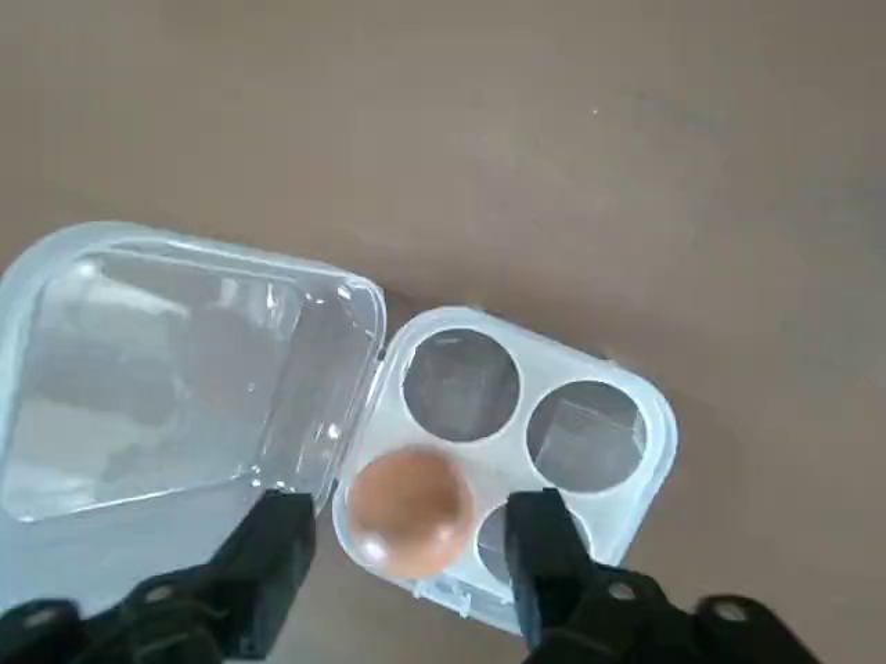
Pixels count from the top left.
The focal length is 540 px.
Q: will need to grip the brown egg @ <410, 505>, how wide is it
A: I'd put it at 4.2 cm.
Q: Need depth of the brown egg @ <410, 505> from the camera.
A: 17.1 cm from the camera.
